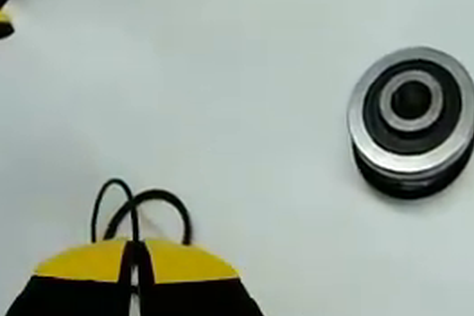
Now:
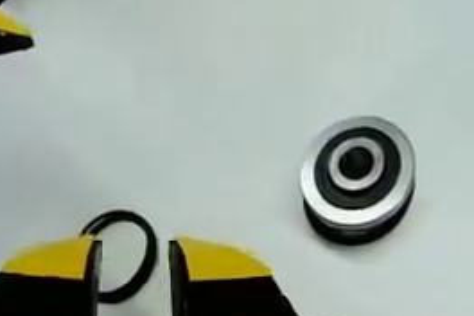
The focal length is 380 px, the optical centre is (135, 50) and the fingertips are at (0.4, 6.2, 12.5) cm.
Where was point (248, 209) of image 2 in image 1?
[290, 171]
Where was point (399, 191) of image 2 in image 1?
[463, 129]
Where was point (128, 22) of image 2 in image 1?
out of view
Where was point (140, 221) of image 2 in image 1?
[173, 199]
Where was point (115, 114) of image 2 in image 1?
[132, 92]
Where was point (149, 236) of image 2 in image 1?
[184, 214]
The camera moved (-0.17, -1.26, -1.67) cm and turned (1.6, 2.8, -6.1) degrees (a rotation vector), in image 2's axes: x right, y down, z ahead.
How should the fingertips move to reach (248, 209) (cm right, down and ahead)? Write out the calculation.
In image 1: (290, 171)
Lens distortion: too large to triangulate
Estimated depth ≈ 14.0 cm
Right of the camera ≈ 4.6 cm
Down from the camera ≈ 6.5 cm
From the fingertips = (right, down, depth) - fingertips = (4.6, 6.5, 14.0) - (0.4, 6.2, 12.5) = (4.2, 0.3, 1.5) cm
Would closing now pinch that exact spot? maybe
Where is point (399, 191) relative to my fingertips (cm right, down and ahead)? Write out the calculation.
In image 1: (463, 129)
Lens distortion: too large to triangulate
Estimated depth ≈ 9.3 cm
Right of the camera ≈ 8.4 cm
Down from the camera ≈ 4.5 cm
From the fingertips = (right, down, depth) - fingertips = (8.4, 4.5, 9.3) - (0.4, 6.2, 12.5) = (8.0, -1.7, -3.2) cm
Would closing now pinch that exact spot? no
